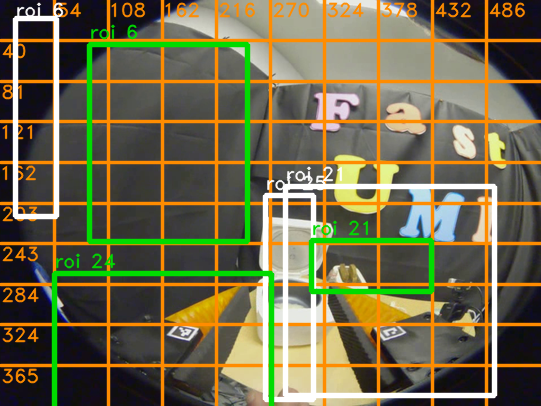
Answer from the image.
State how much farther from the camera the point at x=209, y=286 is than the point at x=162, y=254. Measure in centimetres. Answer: 25.7 centimetres
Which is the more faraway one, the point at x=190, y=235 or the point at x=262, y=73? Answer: the point at x=262, y=73
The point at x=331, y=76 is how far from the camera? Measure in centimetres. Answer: 229.5 centimetres
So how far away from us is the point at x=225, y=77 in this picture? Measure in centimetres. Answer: 83.0 centimetres
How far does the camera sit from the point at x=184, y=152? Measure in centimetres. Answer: 76.3 centimetres
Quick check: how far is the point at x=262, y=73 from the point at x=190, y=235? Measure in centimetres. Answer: 144.9 centimetres
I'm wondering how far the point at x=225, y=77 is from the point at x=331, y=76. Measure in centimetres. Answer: 258.6 centimetres
